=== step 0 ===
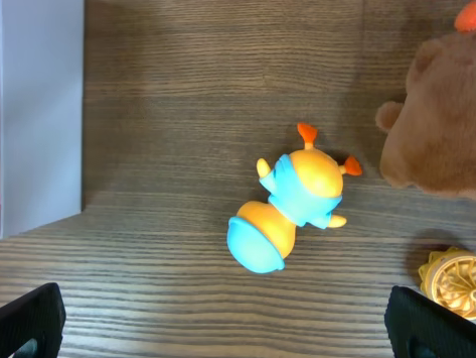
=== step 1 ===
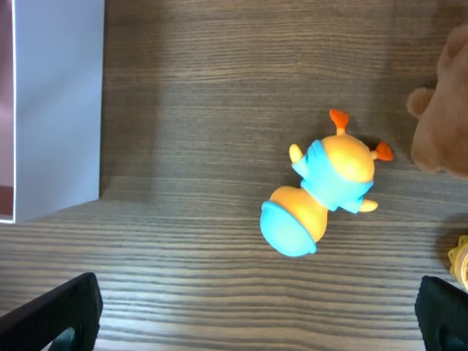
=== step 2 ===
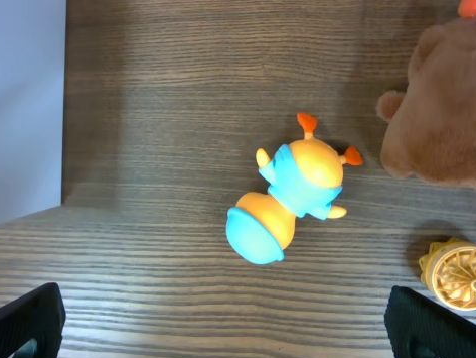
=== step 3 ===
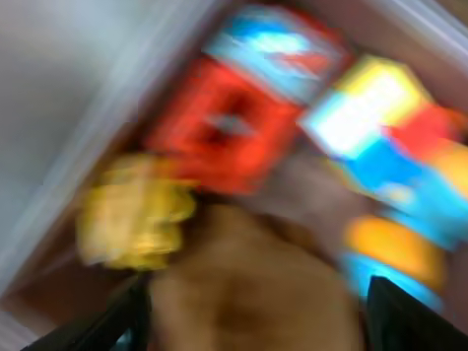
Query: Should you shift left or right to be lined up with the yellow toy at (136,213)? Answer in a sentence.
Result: The answer is left.
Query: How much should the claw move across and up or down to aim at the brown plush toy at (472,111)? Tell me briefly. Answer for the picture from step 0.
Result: Approximately 0.135 metres right and 0.031 metres up.
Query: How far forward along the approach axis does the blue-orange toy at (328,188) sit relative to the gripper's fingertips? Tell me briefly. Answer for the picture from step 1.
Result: About 0.135 metres, forward only.
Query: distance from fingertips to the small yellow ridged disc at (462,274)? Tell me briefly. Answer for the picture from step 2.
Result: Estimated at 0.231 metres.
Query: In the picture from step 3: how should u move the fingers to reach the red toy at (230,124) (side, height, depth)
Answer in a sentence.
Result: It's 0.015 metres left, 0.029 metres up and 0.075 metres forward.
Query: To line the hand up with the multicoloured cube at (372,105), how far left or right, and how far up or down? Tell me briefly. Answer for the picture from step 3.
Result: Approximately 0.053 metres right and 0.037 metres up.
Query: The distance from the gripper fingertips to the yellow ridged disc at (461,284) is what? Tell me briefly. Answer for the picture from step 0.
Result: 0.232 metres.
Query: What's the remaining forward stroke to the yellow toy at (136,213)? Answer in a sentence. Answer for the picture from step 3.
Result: That'd be 0.052 metres.
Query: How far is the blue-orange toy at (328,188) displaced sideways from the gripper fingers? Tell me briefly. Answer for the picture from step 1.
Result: 0.048 metres right, approximately.
